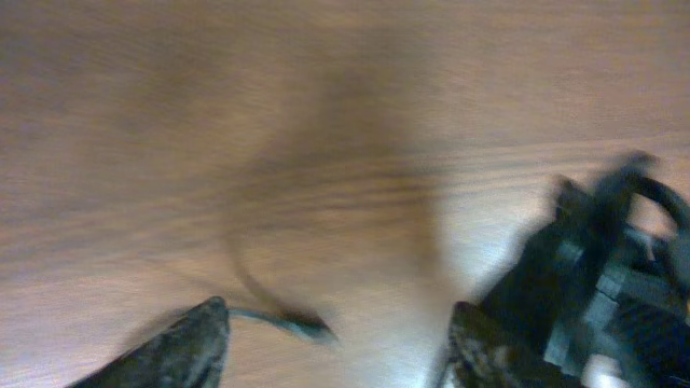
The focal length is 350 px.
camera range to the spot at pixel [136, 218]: 22.7 cm
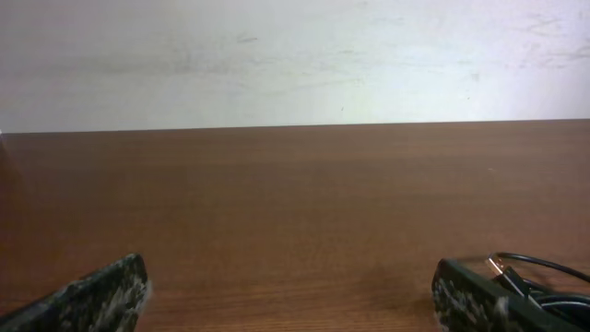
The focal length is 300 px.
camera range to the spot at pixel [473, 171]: 46.7 cm
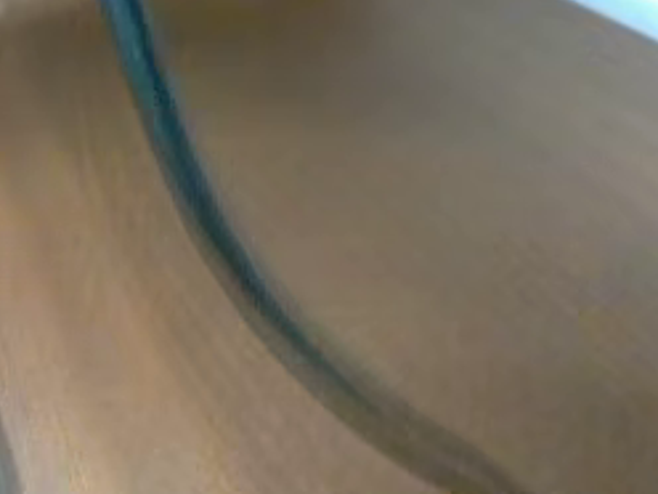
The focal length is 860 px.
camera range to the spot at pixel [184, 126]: 63.4 cm
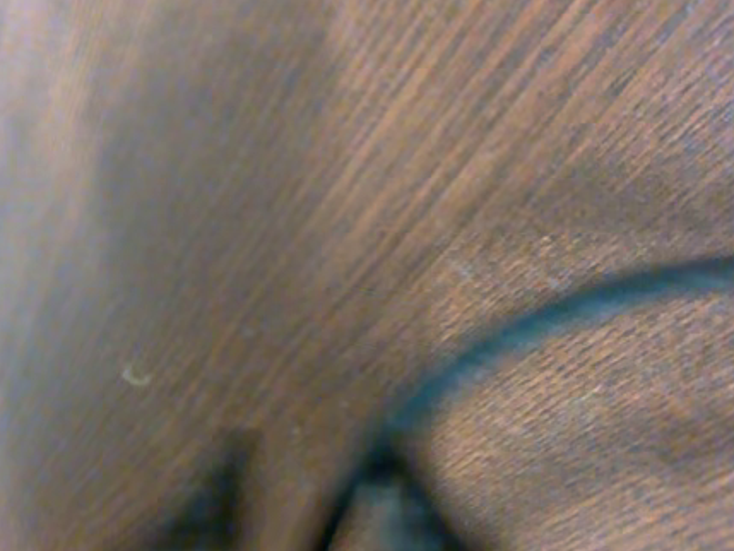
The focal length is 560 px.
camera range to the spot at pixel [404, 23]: 11.7 cm
